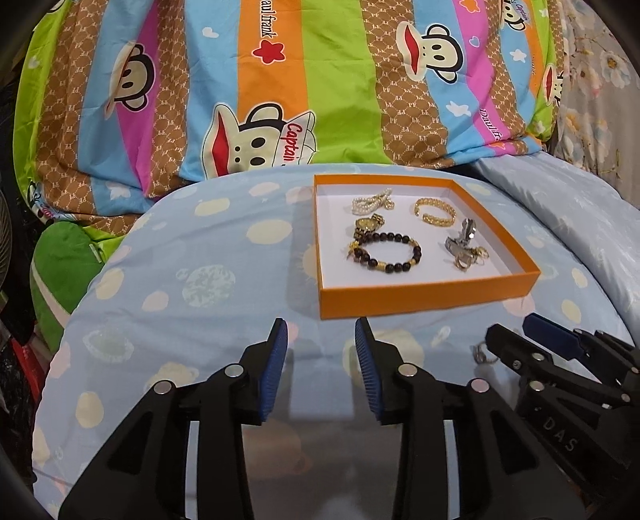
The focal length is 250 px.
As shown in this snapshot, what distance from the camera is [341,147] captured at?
0.425 metres

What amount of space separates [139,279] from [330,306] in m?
0.202

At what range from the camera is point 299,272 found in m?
0.217

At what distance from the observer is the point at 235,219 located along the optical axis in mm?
287

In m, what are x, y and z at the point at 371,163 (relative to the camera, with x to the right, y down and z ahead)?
(0.093, -0.173, 0.415)

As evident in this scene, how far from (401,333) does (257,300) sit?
114mm

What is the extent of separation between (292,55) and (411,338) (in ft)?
1.749

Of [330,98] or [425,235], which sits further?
[330,98]

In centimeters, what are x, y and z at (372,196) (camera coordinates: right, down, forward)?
(7.2, -8.7, 32.6)

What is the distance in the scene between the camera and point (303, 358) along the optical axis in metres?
0.153

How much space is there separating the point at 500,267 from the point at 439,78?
50.4 centimetres

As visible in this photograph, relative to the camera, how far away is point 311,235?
0.847ft

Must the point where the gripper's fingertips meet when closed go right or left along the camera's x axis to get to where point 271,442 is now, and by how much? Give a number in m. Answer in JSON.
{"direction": "left", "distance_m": 0.027}

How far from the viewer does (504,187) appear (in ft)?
1.197

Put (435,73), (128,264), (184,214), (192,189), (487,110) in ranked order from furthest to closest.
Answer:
1. (487,110)
2. (435,73)
3. (192,189)
4. (184,214)
5. (128,264)

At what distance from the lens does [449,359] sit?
0.470 ft

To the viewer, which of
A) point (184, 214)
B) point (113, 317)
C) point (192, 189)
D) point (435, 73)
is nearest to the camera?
point (113, 317)

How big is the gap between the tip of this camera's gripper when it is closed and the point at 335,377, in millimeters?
42

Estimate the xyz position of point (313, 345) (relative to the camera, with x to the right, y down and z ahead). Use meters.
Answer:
(-0.004, 0.058, 0.161)

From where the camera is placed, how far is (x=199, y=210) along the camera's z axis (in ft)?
1.019

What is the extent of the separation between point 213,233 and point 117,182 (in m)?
0.349

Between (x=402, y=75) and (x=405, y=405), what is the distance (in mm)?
606

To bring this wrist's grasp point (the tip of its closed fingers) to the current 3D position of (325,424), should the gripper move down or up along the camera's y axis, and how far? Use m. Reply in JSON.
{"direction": "down", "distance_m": 0.060}

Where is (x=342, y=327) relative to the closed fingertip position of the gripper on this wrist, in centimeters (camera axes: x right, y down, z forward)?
(1.6, 1.3, 4.0)

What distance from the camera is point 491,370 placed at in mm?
131

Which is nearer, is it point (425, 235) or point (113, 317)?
point (113, 317)

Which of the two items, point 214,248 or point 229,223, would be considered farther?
point 229,223
